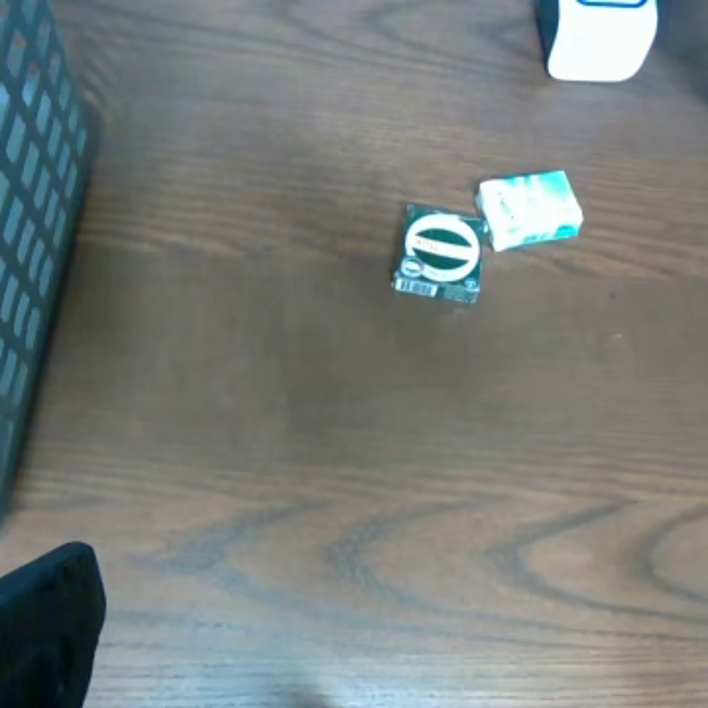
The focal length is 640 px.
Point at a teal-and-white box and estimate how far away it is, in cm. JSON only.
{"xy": [530, 207], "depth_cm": 49.3}
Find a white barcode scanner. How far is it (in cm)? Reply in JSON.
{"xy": [594, 30], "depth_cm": 53.7}
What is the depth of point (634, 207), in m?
0.544
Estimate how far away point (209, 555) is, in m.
0.408
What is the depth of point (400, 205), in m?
0.514
